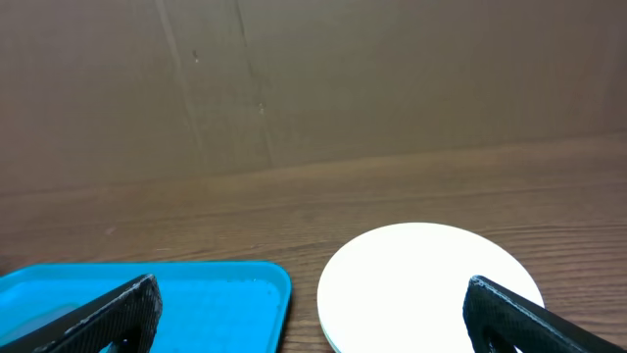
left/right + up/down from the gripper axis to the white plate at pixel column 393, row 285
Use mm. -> 81 mm to the right, 160 mm down
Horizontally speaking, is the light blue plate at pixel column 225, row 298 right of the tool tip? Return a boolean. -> False
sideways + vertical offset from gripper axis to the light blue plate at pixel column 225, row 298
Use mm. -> 93 mm to the left, 191 mm down
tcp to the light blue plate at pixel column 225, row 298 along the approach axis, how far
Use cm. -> Approximately 18.3 cm
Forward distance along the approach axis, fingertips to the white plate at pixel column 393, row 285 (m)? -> Approximately 0.171 m
